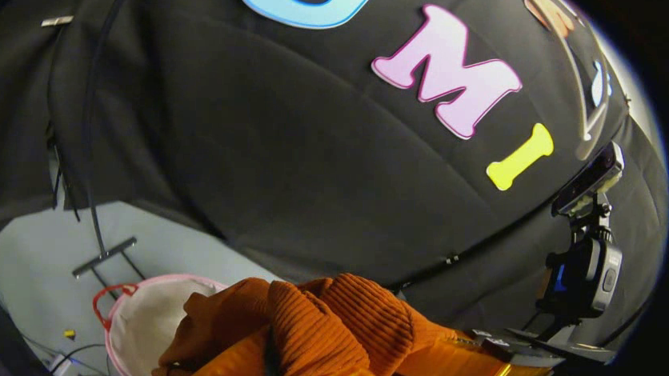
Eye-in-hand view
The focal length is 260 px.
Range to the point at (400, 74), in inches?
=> Around 21.2in
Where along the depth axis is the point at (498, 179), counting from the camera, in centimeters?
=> Around 69.0cm
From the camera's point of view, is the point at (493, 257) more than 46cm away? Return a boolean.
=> True
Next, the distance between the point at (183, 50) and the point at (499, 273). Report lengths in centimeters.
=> Around 132.9cm
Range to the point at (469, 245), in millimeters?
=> Around 917mm
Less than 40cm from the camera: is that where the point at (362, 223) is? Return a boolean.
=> False
